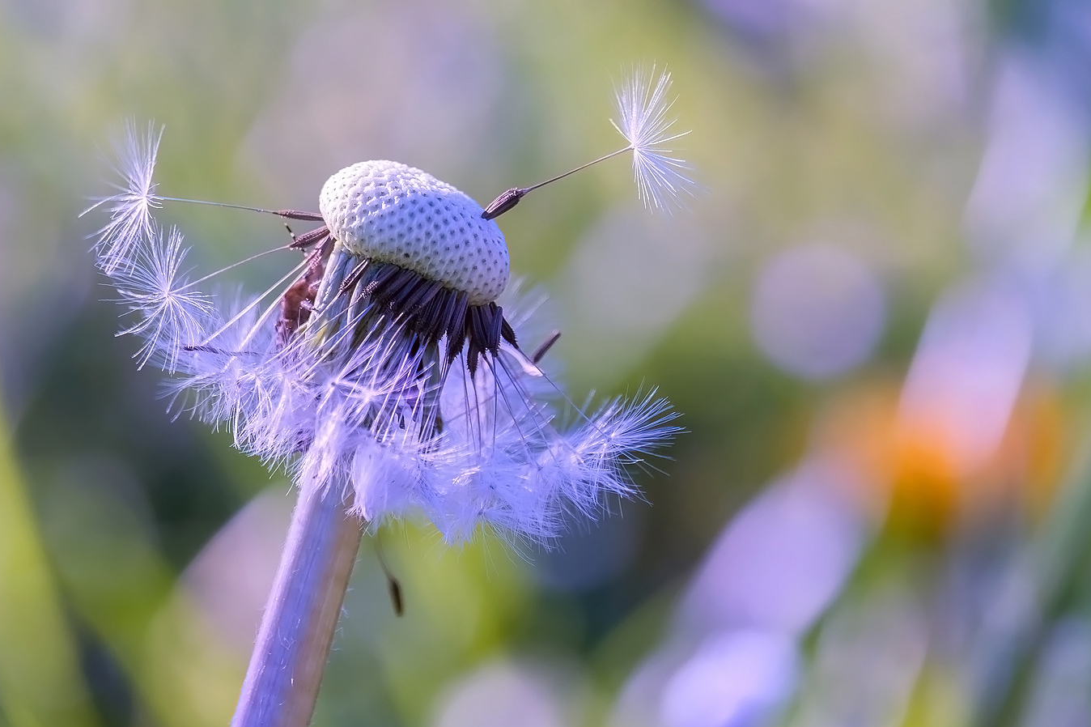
- Let me know the depth of the dimpled seed receptacle.
- Approx. 10.3 cm.
- Could you tell me how long the dimpled seed receptacle is in the real world?
- Approx. 1.3 cm.
